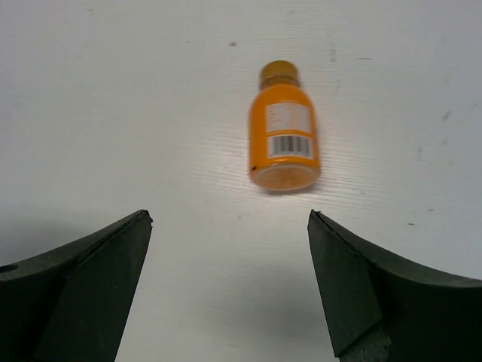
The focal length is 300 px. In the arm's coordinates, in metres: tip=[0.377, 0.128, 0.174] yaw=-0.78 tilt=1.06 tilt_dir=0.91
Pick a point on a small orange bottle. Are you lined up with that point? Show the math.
Small orange bottle: pixel (283, 142)
Spot straight below the gripper: (269, 226)
Offset right in the image ≈ 0.022 m
Offset up in the image ≈ 0.066 m
Image right, in the arm's axes = (cos(yaw), sin(yaw)) = (cos(-0.78), sin(-0.78)) = (0.711, -0.703)
Image up, in the arm's axes = (-sin(yaw), cos(yaw)) = (0.703, 0.711)
Move = offset right * image right + offset up * image up = 0.022 * (0.711, -0.703) + 0.066 * (0.703, 0.711) = (0.062, 0.031) m
Goal = tip + move = (0.377, 0.128) + (0.062, 0.031) = (0.439, 0.159) m
Length of the move = sqrt(0.062^2 + 0.031^2) = 0.069 m
Lined up (within 0.02 m)? 0.069 >= 0.02, so no
